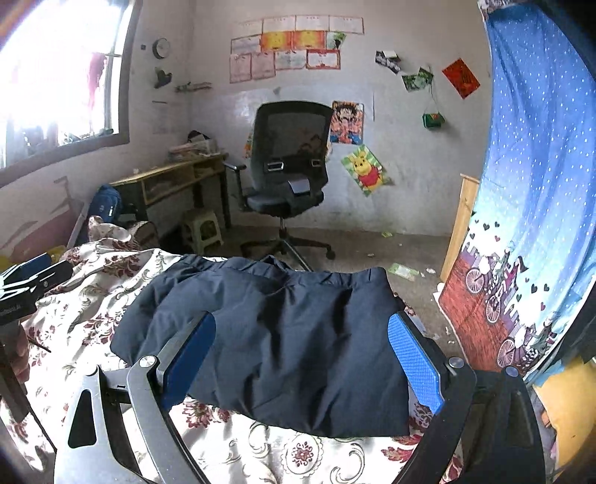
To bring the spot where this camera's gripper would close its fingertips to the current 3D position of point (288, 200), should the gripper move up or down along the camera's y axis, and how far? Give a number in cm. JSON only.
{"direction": "up", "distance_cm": 29.4}

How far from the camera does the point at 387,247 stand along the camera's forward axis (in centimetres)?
176.0

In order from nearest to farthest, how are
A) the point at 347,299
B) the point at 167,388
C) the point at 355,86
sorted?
the point at 167,388, the point at 347,299, the point at 355,86

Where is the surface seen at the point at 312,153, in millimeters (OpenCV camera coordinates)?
(64, -521, 1144)

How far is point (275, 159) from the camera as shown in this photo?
1.051 meters

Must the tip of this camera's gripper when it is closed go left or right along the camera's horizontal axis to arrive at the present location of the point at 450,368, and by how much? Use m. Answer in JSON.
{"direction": "right", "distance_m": 0.056}

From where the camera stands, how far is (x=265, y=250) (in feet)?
5.505

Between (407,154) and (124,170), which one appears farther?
(407,154)

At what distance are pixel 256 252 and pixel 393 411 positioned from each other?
1.512 metres

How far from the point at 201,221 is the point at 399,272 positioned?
4.900 ft

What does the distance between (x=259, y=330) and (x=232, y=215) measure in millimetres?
1950

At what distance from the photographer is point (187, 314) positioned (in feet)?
1.133

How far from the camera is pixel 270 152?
1.027 meters

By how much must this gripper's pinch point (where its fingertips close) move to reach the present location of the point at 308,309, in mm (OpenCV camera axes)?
(13, 55, 227)

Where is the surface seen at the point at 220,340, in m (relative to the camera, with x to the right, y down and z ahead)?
(-0.118, 0.130, 0.305)

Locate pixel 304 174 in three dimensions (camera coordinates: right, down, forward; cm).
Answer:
(2.4, -40.2, 115.9)

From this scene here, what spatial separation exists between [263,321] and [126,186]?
105.1 centimetres

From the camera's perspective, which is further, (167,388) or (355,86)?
(355,86)

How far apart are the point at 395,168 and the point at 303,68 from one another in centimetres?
115.4

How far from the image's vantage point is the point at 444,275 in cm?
130.1

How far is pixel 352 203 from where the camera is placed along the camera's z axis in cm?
194.4

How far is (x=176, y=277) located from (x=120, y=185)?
0.860 metres

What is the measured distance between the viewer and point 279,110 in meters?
0.889

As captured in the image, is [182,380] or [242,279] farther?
[242,279]

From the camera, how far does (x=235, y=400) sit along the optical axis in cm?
25.8

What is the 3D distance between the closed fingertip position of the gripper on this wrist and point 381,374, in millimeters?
198

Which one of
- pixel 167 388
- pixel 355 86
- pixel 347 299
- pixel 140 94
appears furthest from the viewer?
pixel 355 86
